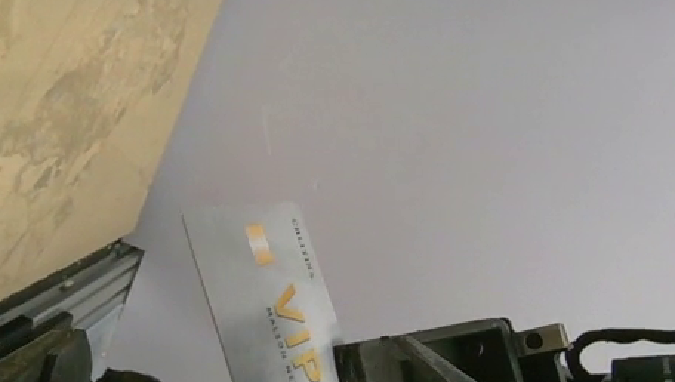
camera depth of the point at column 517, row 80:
72.4 centimeters
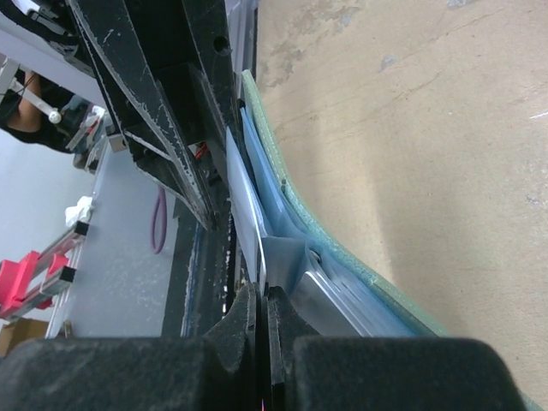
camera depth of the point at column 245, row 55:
58.5 centimeters
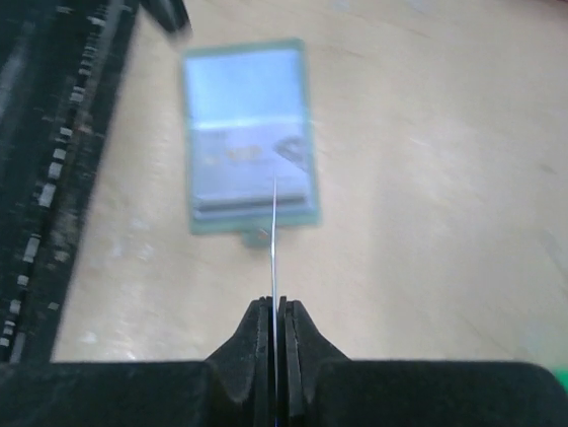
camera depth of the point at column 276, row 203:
34.5 centimeters
